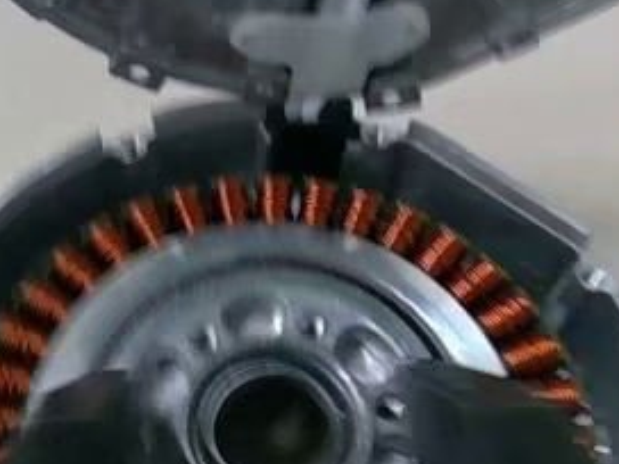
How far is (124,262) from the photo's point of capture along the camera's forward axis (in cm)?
10.4

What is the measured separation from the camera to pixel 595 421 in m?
0.108

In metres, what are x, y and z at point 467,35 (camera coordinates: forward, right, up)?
(0.105, 0.017, 0.022)

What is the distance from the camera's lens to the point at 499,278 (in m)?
0.109

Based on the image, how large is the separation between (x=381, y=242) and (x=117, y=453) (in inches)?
1.75

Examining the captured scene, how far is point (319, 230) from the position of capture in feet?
0.355

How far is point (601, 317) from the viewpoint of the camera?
0.371 ft

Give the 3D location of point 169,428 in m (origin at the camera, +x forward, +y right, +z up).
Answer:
(0.099, -0.016, -0.022)

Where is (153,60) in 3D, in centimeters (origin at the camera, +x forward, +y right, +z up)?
(10.0, -1.8, 1.9)

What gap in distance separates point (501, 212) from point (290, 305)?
0.098ft

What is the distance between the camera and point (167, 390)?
10.1cm

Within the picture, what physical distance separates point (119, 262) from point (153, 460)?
0.078 ft

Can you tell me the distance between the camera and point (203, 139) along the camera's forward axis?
4.53 inches

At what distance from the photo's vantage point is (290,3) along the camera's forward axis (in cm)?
10.1

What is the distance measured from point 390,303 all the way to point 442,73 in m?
0.027

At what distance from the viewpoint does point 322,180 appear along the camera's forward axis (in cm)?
11.4

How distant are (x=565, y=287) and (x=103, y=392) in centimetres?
5.8

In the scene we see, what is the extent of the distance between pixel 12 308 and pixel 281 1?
0.155ft
